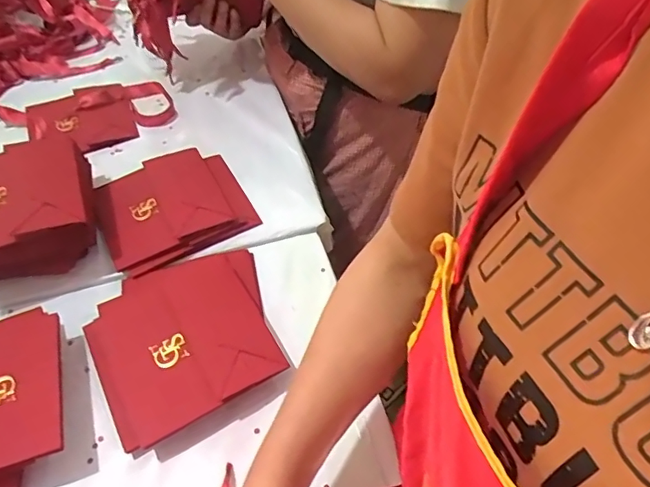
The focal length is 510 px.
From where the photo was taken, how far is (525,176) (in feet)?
0.624

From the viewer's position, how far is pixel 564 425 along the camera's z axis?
0.528 feet

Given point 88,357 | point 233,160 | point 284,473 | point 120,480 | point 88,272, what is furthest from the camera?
point 233,160

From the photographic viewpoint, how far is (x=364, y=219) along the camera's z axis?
78.9cm

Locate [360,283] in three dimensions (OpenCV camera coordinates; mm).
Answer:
(24, 28, 352)

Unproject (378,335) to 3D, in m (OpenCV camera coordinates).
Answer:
(0.037, 0.063, 0.352)

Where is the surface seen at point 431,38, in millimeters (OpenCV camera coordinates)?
(120, -232, 580)

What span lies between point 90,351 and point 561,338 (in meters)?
0.451

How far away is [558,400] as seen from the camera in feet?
0.537

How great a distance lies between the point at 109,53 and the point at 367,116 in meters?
0.481

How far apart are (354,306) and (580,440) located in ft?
0.662

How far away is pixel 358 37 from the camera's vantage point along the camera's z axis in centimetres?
58.3

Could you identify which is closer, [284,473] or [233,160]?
[284,473]

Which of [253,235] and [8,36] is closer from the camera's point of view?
[253,235]

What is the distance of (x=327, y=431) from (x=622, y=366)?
21.9cm

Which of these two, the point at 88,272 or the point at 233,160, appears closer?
the point at 88,272

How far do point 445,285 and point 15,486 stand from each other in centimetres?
40.6

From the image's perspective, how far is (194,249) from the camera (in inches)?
22.38

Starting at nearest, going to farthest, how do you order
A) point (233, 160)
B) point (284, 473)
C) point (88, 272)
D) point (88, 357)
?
1. point (284, 473)
2. point (88, 357)
3. point (88, 272)
4. point (233, 160)

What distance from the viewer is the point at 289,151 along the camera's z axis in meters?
0.693

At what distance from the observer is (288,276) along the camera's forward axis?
55.0 centimetres

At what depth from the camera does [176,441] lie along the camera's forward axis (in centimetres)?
44.5

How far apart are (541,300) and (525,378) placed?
27 millimetres
